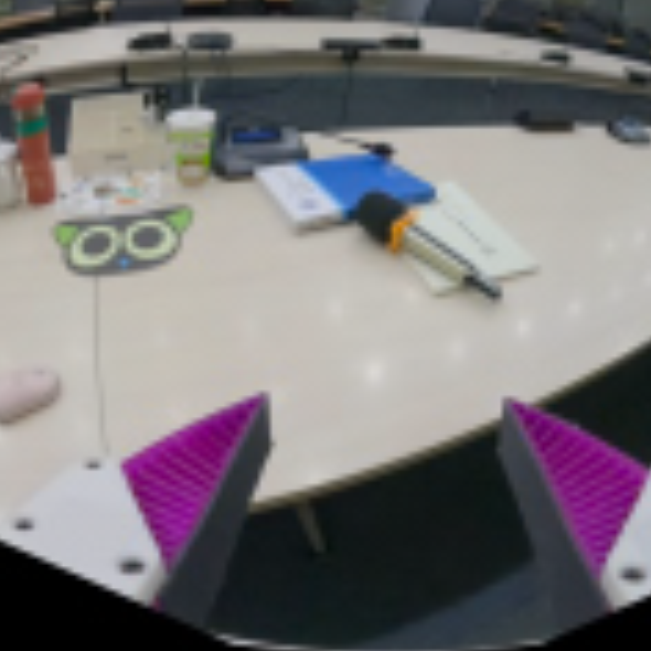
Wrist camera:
Query: Which one's nearer, point x=587, y=2 or point x=107, y=344?
Result: point x=107, y=344
Query: What is the Euclidean distance between point x=107, y=344 and point x=526, y=63? [centimetres]
Result: 263.6
Query: Range to point x=438, y=593? [centimetres]
Result: 105.3
Query: Relative to the camera, is point x=124, y=322 nearer than point x=526, y=63? Answer yes or no.
Result: yes
Query: What's the camera depth reading for point x=267, y=262? [centimetres]
Result: 72.2
Query: I want to know how far point x=477, y=195 is from the camera. [centimetres]
Result: 94.7
